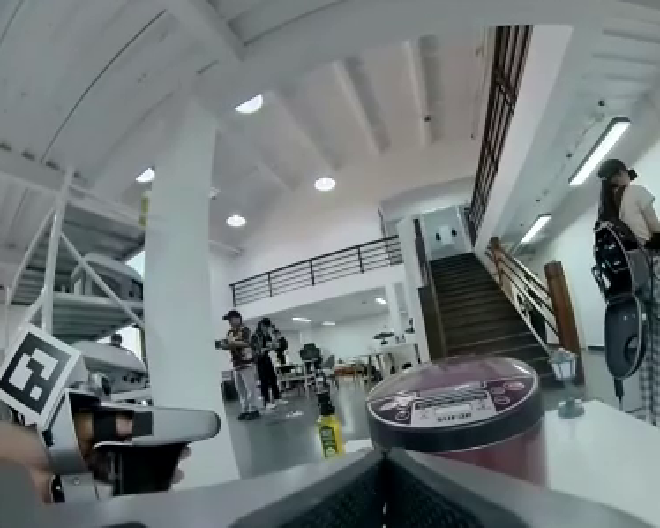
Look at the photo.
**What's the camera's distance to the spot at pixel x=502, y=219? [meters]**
3.6 meters

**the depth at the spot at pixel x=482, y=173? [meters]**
4.4 meters

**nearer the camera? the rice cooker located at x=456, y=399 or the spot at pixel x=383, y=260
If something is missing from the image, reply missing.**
the rice cooker located at x=456, y=399

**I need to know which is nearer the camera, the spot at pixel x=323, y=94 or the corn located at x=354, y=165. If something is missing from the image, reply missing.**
missing

